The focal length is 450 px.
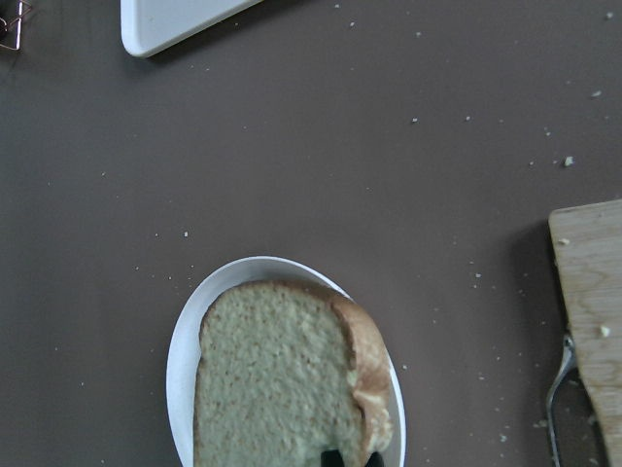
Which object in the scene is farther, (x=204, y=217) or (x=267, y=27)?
(x=204, y=217)

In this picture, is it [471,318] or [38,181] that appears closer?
[471,318]

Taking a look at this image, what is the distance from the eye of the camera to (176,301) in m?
0.398

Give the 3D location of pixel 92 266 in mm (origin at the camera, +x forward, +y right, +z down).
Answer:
(472, -230, 36)

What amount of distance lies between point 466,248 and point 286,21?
0.219 meters

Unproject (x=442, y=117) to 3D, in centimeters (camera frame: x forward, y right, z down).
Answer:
(27.5, 8.0, -7.0)

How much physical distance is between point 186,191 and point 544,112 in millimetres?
284

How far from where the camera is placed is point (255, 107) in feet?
1.176

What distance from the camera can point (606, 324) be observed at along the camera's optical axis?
20.9 centimetres

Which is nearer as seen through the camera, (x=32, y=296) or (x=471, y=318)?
(x=471, y=318)

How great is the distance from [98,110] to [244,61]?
0.676 ft

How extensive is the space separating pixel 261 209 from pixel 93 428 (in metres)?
0.306

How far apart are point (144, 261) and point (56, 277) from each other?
158 millimetres

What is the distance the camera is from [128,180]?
44.4 centimetres

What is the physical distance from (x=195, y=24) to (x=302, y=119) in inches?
5.56

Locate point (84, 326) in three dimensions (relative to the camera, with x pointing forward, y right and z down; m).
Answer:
(0.477, -0.242, 0.100)

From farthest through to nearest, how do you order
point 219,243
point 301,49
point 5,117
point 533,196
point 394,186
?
point 5,117 > point 219,243 > point 301,49 > point 394,186 > point 533,196

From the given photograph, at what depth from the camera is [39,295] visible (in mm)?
531

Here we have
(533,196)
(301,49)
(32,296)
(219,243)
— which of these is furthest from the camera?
(32,296)

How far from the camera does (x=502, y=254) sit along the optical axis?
0.253 meters

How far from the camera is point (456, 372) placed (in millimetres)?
265

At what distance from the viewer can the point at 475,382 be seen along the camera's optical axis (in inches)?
10.16

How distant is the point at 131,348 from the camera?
1.412ft
